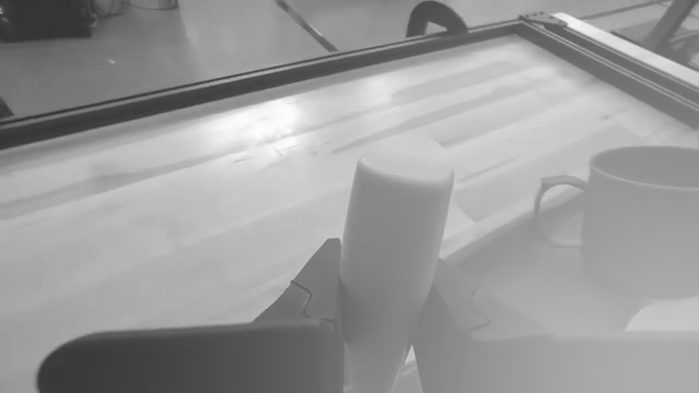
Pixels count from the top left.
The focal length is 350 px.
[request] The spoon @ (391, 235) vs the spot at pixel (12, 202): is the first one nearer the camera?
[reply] Yes
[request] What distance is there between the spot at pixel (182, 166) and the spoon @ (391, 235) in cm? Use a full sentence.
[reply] Going straight from the spot at pixel (182, 166) to the spoon @ (391, 235) covers 28.4 cm.
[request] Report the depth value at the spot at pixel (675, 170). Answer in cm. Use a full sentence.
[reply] The depth at the spot at pixel (675, 170) is 25.7 cm.
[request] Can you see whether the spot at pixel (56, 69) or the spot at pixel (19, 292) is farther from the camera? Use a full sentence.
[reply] Out of the spot at pixel (56, 69) and the spot at pixel (19, 292), the one further from the camera is the spot at pixel (56, 69).
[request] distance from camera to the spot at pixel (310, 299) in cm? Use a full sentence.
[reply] Judging by eye, the spot at pixel (310, 299) is 6.9 cm from the camera.
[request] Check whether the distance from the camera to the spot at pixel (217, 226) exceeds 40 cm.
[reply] No
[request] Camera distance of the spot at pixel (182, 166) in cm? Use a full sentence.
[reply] The depth at the spot at pixel (182, 166) is 30.5 cm.
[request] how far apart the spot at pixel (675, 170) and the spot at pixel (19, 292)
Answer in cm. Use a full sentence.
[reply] The direct distance between the spot at pixel (675, 170) and the spot at pixel (19, 292) works out to 46.0 cm.
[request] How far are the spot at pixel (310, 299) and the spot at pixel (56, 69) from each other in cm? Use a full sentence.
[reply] The distance separating the spot at pixel (310, 299) and the spot at pixel (56, 69) is roughly 231.9 cm.
